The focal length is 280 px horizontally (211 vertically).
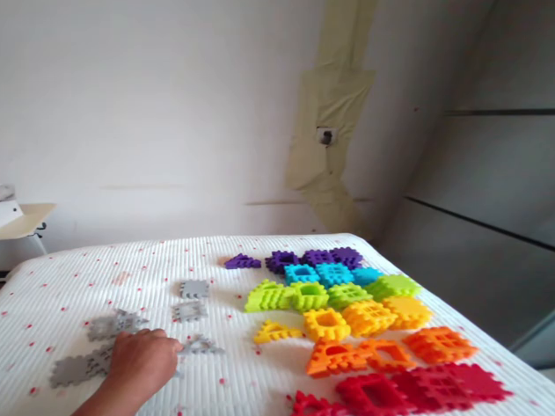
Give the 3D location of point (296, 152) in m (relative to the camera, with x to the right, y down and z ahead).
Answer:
(0.065, -0.307, 1.316)

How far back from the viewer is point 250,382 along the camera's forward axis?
318mm

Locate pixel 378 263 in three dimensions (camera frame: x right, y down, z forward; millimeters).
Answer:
(215, 167, 670)

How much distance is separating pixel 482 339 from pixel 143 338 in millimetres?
492

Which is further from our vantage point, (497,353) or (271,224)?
(271,224)

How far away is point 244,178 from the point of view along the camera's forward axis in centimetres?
134.4

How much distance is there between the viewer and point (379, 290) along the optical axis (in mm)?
503

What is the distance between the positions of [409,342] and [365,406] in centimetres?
17.5

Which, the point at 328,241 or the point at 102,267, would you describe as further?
the point at 328,241

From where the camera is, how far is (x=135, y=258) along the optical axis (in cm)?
57.0

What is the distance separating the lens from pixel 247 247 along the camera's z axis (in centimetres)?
67.3

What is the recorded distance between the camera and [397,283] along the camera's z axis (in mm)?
502

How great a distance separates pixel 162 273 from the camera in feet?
1.714

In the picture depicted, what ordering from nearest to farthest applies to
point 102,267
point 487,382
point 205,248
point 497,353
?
point 487,382, point 497,353, point 102,267, point 205,248

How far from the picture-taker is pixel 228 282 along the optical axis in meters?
0.528

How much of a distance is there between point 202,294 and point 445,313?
16.02 inches

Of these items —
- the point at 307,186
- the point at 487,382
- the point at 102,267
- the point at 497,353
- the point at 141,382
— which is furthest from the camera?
the point at 307,186

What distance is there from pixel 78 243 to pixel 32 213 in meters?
0.336

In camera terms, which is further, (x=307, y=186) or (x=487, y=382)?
(x=307, y=186)

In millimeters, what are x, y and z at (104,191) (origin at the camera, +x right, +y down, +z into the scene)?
(-846, -122, 1246)

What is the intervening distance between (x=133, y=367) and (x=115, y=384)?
27mm

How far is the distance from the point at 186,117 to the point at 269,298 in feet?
3.827

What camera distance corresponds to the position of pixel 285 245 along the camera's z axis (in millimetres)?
699
